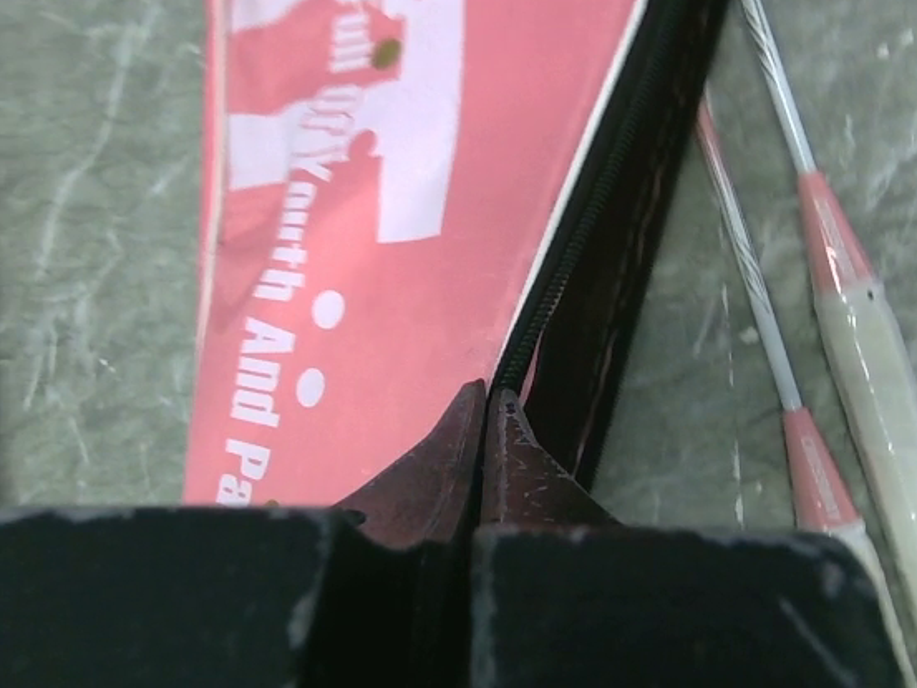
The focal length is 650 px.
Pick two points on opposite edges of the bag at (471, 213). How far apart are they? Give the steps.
True size: about 18.5 cm
Opposite edges: (202, 203), (663, 221)
Size in pixels = sqrt((663 - 202)^2 + (221 - 203)^2) = 461 px
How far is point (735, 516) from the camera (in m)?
0.260
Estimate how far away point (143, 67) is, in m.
0.260
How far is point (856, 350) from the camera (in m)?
0.233
